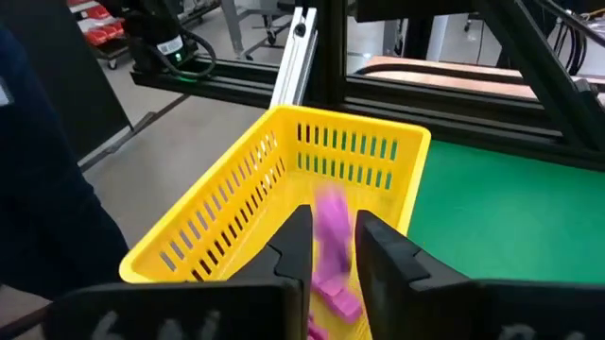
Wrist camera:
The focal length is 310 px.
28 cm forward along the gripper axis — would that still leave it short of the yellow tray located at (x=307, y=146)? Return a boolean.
False
